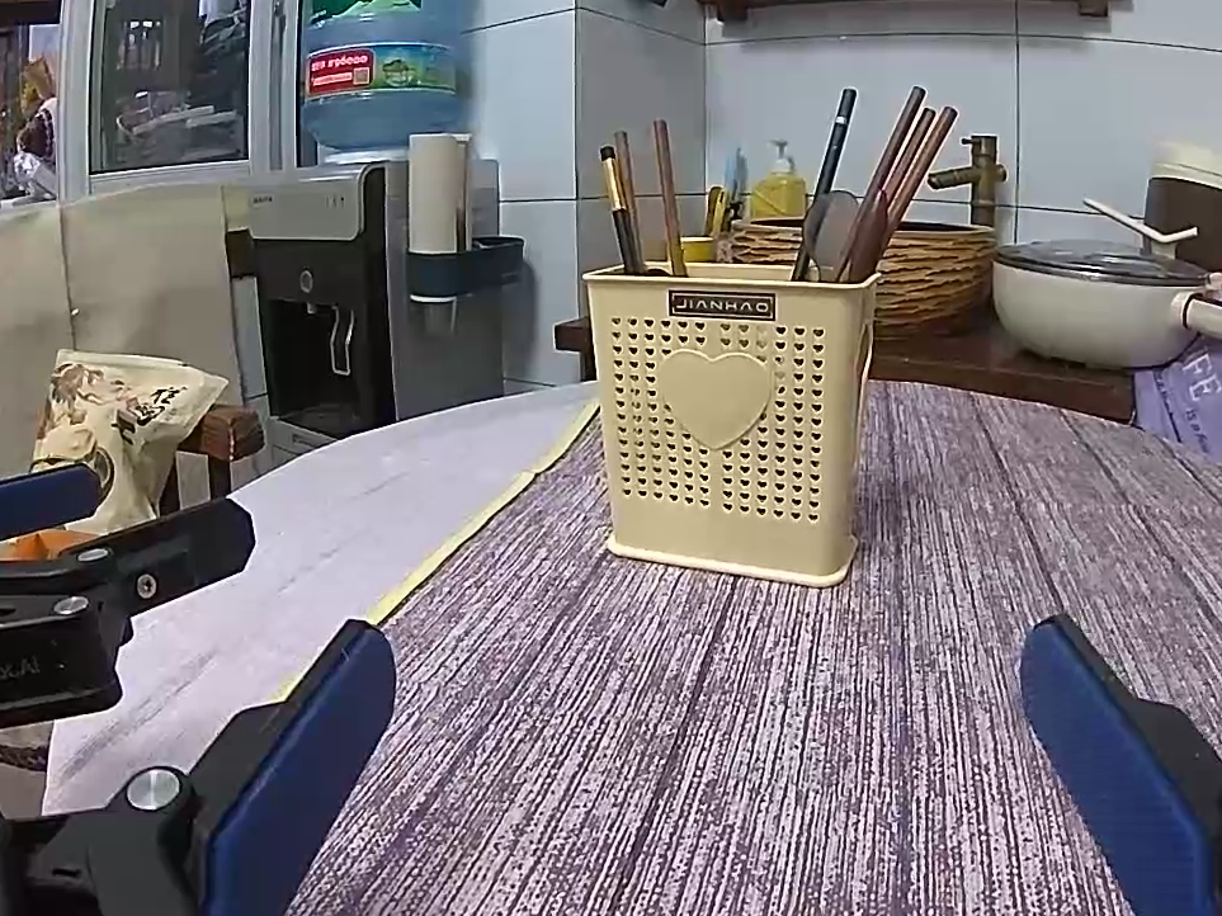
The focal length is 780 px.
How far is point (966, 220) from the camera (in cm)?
124.1
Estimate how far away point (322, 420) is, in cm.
113.7
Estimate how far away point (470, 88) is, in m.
1.192
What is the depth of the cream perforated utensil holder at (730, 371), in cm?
40.2
